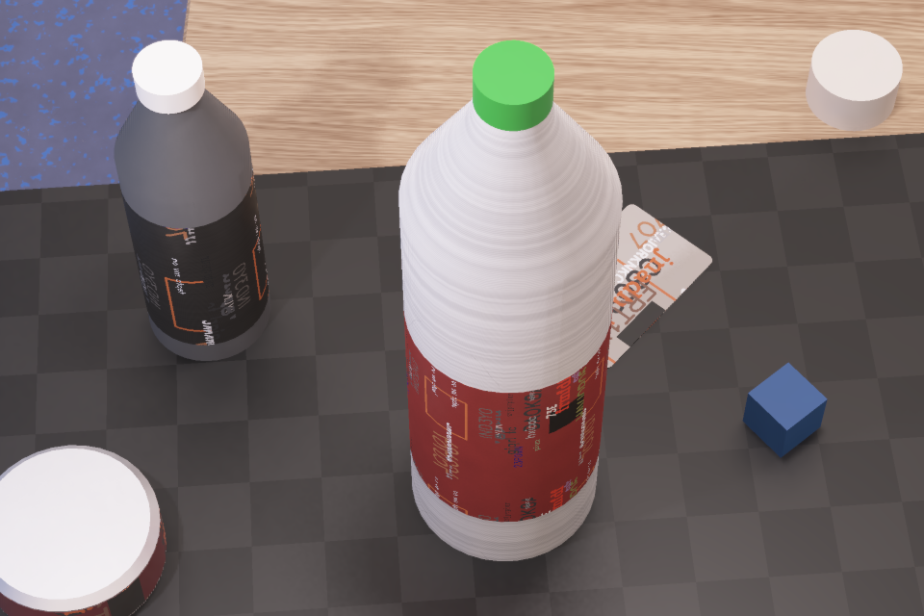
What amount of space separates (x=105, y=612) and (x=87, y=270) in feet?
0.660

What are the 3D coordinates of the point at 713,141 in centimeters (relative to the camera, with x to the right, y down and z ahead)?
(13.2, -8.7, 122.6)

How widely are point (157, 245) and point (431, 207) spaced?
0.217 metres

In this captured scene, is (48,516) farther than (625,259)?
No

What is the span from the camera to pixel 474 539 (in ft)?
3.545

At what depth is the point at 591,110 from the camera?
123.7 centimetres

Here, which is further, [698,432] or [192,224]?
[698,432]

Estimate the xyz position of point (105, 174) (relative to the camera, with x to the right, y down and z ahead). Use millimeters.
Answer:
(-349, -131, 2297)

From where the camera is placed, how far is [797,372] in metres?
1.118

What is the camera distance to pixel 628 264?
3.879 feet

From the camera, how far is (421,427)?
1031 millimetres

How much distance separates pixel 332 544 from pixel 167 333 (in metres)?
0.135

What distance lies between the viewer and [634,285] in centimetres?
117.5

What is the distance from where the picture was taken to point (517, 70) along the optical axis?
85.6cm

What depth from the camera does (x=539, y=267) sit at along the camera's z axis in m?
0.895

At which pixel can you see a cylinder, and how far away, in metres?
(854, 80), 1.214 metres

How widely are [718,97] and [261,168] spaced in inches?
9.62

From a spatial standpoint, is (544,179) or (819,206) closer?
(544,179)
